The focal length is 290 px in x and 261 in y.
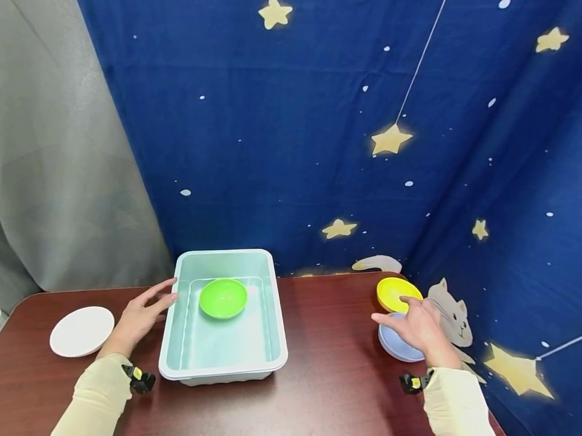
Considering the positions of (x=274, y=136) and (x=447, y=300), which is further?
(x=447, y=300)

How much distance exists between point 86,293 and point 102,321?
0.577ft

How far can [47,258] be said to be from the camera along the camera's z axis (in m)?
0.59

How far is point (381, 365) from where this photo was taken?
0.64 metres

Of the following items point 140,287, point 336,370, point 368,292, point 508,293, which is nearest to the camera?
point 508,293

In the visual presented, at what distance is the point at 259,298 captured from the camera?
709mm

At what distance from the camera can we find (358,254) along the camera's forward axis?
76.5 centimetres

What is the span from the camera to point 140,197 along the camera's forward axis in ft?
1.66

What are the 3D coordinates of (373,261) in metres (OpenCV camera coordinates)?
(0.229, 0.134, 0.813)

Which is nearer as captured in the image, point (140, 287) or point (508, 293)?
point (508, 293)

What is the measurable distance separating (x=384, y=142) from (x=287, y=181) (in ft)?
0.61

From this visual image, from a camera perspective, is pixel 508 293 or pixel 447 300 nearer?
pixel 508 293

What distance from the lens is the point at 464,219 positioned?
61.6cm

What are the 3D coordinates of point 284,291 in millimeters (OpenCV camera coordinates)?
(-18, 218, 770)

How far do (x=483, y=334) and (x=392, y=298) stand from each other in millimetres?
192

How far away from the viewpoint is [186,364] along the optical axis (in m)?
0.56

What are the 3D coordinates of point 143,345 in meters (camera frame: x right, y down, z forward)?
(-0.328, 0.315, 0.621)

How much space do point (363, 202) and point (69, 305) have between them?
717 mm

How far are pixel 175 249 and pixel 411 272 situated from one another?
2.104 ft

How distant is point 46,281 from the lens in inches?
25.69

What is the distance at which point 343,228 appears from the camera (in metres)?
0.67

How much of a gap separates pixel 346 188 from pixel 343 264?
29.2 centimetres

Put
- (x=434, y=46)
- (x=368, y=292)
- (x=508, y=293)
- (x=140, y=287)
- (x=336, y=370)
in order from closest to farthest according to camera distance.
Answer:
(x=434, y=46), (x=508, y=293), (x=336, y=370), (x=140, y=287), (x=368, y=292)
